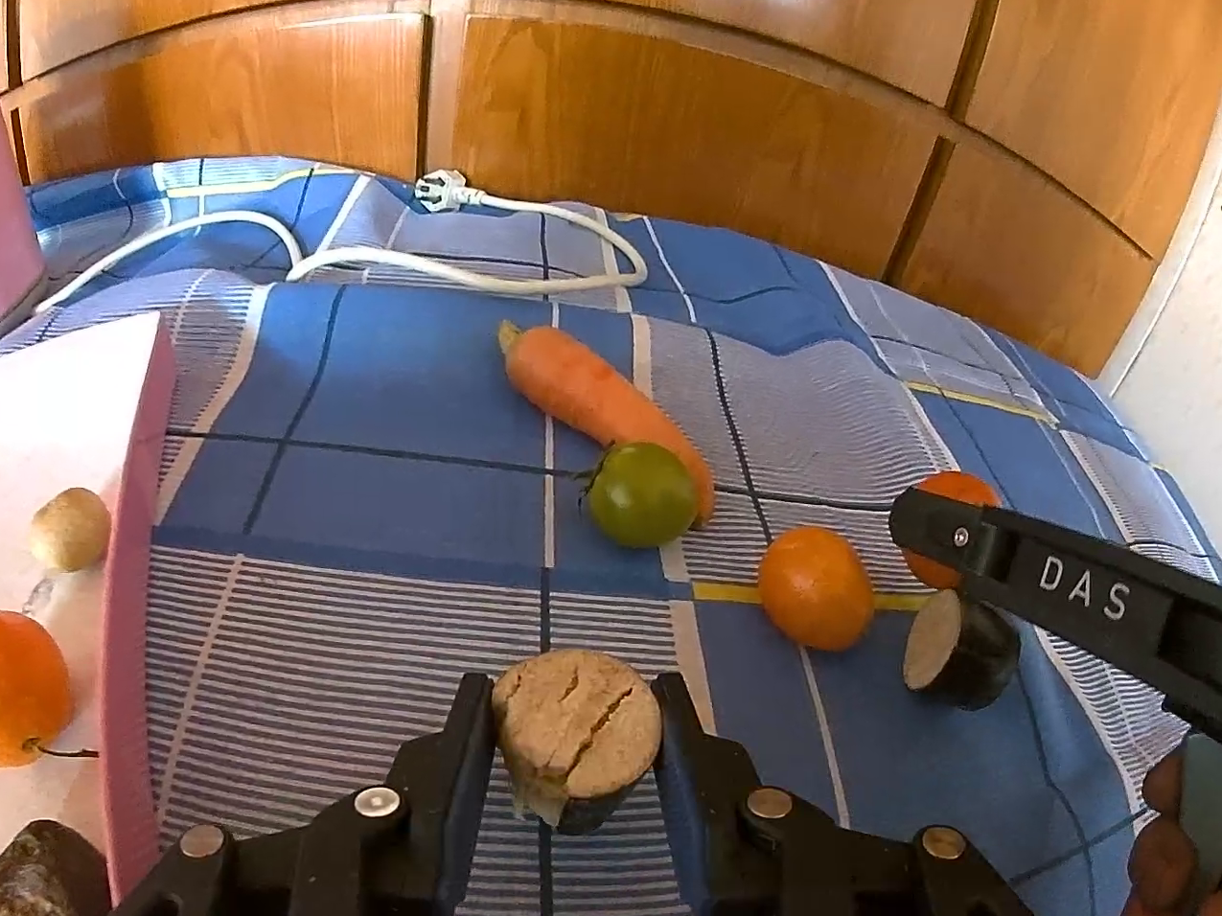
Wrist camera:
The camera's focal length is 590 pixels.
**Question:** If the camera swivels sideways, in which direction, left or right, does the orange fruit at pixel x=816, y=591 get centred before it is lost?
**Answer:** right

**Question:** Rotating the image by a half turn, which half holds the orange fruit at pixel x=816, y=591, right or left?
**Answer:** left

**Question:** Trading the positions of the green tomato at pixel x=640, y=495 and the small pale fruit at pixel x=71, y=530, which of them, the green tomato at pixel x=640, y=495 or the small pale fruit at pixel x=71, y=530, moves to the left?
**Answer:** the green tomato

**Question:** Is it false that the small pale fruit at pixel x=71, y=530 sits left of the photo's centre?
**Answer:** no

